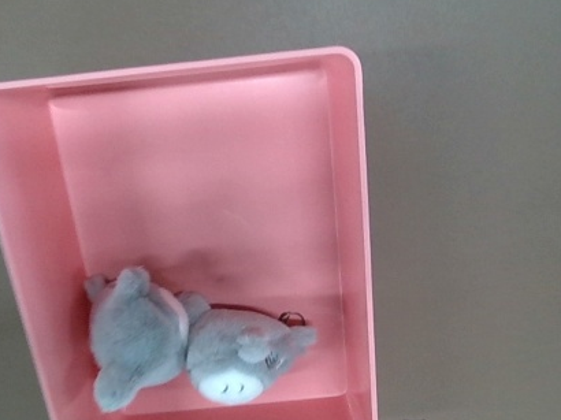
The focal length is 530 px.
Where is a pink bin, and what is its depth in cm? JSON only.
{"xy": [196, 155], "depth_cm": 42.5}
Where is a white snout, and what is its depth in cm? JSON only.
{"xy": [231, 386], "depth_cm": 40.7}
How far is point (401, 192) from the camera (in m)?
0.436
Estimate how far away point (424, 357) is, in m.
0.486
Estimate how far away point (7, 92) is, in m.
0.336
